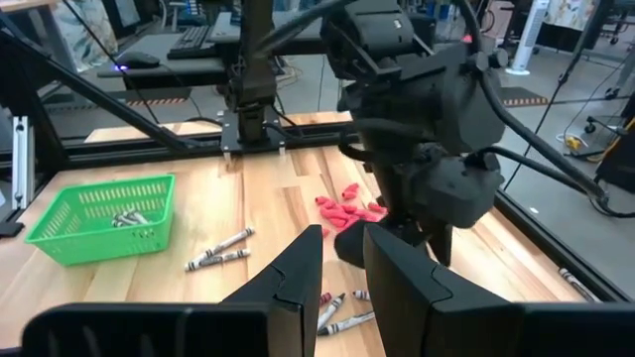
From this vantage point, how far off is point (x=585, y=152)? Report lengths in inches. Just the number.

90.7

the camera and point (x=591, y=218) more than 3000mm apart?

no

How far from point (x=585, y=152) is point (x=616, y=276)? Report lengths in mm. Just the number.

1246

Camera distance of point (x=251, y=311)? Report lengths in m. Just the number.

0.035

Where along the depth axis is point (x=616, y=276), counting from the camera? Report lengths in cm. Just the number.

142.4

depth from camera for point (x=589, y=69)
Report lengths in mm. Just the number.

3896

